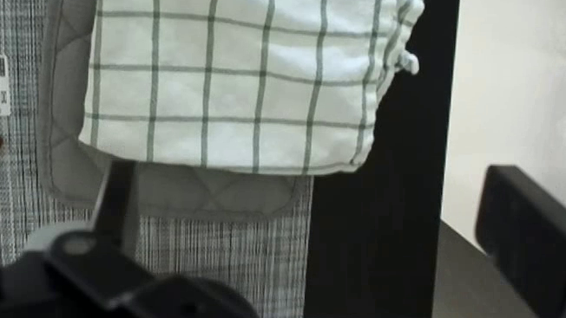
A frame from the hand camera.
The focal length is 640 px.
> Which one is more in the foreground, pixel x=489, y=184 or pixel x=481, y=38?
pixel x=489, y=184
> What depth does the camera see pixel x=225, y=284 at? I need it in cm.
53.4 centimeters
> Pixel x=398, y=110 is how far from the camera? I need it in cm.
52.7 centimeters
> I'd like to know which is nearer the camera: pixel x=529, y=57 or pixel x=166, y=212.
pixel x=166, y=212
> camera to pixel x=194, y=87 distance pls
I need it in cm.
44.3 centimeters
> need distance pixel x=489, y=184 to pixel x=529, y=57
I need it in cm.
53.3 centimeters
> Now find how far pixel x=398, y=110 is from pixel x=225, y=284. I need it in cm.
19.9 centimeters
